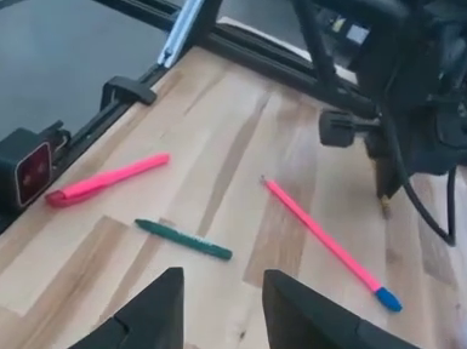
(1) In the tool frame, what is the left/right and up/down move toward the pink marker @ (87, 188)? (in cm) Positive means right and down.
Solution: [-9.7, +4.3]
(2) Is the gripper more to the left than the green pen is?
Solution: no
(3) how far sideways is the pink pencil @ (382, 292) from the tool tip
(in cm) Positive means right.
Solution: +17.0
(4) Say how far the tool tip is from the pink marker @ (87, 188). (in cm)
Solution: 25.8
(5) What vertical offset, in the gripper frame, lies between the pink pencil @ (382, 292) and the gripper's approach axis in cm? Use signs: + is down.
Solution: +13.8
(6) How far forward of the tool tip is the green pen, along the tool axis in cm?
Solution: 22.2
